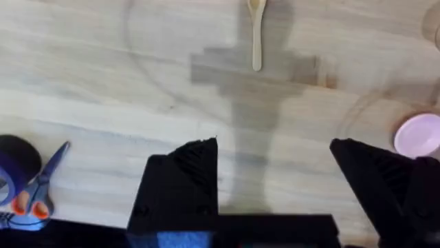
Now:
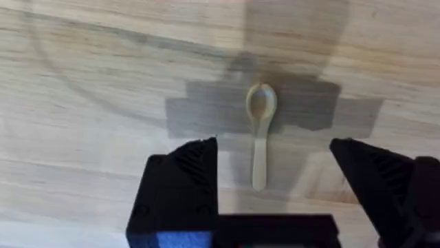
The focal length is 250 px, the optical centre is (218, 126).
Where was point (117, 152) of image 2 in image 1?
[164, 38]
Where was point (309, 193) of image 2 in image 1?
[290, 77]
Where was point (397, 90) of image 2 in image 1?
out of view
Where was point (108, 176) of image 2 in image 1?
[156, 59]
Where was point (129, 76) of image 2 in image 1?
out of view
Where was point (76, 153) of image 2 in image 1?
[138, 38]
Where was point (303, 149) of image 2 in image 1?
[285, 38]
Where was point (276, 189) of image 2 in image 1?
[268, 72]
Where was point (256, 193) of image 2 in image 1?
[254, 76]
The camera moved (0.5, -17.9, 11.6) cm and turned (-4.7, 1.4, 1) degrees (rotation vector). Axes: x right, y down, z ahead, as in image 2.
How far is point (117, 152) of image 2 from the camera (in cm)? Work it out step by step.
In image 1: (164, 38)
Lens distortion: small
Without the rotation = (164, 38) rotated by (4.7, -1.4, -1) degrees = (154, 15)
Parallax in y = 15 − 152 = -137 px
Pixels from centre = 15 − 126 = -111 px
Depth = (focal length × move down − pixels from centre × move ahead) ÷ parallax = (250 × (-17.9) − (-111) × 11.6) ÷ (-137) = (-4475 − (-1287.6)) ÷ (-137) = -3187.4 ÷ (-137) = 23.3 cm
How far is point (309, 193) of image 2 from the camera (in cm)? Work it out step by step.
In image 1: (290, 77)
Lens distortion: small
Without the rotation = (290, 77) rotated by (4.7, -1.4, -1) degrees = (284, 54)
Parallax in y = 54 − 193 = -139 px
Pixels from centre = 54 − 126 = -72 px
Depth = (focal length × move down − pixels from centre × move ahead) ÷ parallax = (250 × (-17.9) − (-72) × 11.6) ÷ (-139) = (-4475 − (-835.2)) ÷ (-139) = -3639.8 ÷ (-139) = 26.2 cm
